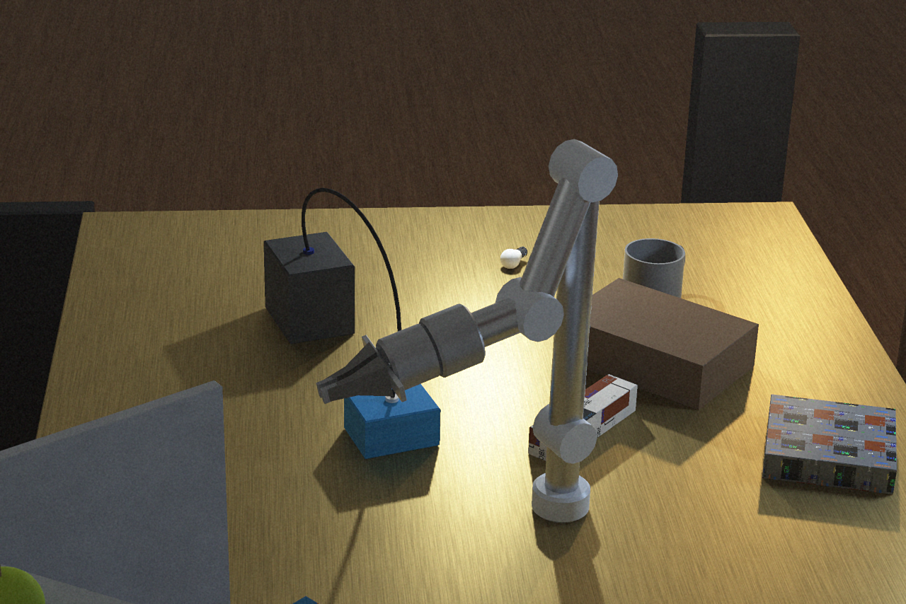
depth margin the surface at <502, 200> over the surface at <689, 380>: 2.69 m.
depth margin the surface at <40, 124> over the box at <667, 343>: 3.07 m.
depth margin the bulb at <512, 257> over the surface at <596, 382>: 0.38 m.
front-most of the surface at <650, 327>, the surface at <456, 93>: The surface at <650, 327>.
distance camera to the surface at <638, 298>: 2.65 m.
